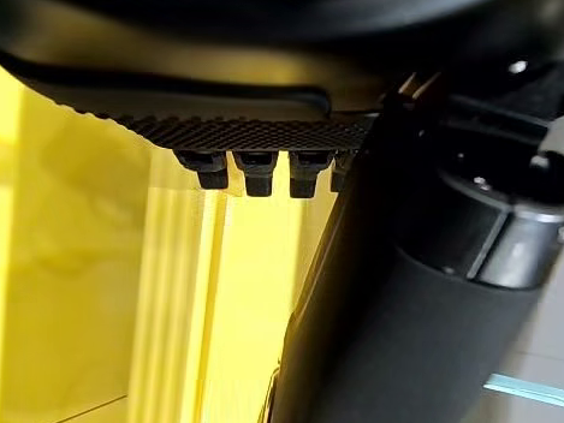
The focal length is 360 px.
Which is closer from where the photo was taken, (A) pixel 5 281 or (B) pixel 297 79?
(B) pixel 297 79

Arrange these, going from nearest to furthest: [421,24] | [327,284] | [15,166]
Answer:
[421,24] < [327,284] < [15,166]

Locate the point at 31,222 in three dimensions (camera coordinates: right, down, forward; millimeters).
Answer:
(-335, 16, 499)

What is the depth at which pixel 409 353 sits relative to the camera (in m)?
0.068

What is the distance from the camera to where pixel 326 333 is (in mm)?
75

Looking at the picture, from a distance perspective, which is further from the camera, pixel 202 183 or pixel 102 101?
pixel 202 183

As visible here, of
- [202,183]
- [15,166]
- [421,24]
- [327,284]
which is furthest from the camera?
[15,166]

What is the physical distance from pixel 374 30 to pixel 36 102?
564 mm

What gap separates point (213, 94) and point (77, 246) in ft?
1.903

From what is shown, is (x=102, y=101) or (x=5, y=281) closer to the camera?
(x=102, y=101)

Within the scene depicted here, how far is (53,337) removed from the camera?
0.539 meters

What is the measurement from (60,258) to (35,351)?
0.133m

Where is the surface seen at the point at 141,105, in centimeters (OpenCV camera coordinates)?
(-2.6, -2.0, 6.9)

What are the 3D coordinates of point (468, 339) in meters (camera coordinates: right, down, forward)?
(0.034, 0.023, 0.065)

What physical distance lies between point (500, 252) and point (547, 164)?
18 mm

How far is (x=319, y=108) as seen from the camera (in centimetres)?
6.6

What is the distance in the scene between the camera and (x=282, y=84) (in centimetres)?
6.1

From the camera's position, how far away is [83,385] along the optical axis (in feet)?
1.938

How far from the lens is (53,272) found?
0.530 m

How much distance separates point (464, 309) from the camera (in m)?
0.062

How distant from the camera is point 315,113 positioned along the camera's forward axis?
0.069m

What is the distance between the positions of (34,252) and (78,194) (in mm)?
101

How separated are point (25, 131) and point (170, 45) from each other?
0.536m
